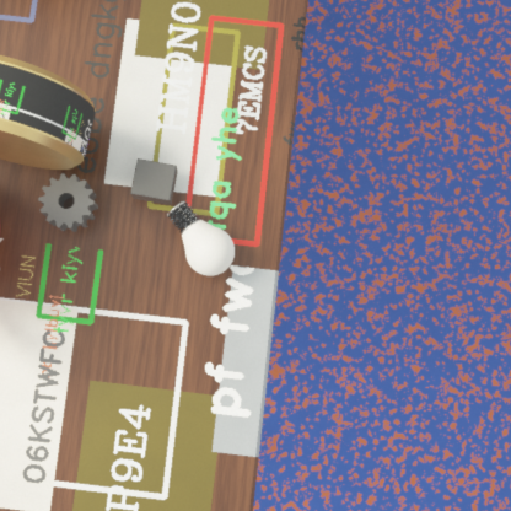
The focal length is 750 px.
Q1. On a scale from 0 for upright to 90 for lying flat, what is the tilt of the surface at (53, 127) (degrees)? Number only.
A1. 41

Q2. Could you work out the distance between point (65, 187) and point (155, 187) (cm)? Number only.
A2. 4.9

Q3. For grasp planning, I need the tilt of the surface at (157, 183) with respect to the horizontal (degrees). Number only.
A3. 0

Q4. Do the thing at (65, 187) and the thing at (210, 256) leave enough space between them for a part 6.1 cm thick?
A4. no

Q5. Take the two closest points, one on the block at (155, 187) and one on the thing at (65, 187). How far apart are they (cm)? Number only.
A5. 2.0

